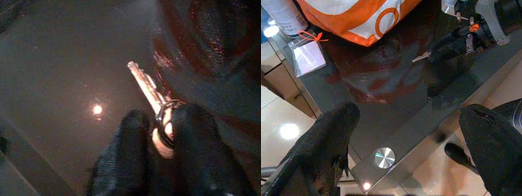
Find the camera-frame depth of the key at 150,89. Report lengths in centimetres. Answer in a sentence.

It's 12.5 cm away.

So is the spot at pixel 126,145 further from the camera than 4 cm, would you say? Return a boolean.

True

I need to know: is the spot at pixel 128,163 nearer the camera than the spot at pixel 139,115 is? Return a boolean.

True

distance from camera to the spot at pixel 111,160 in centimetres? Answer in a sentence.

It's roughly 6.7 cm from the lens.

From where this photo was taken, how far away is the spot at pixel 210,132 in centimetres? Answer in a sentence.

The camera is 7.6 cm from the spot at pixel 210,132.

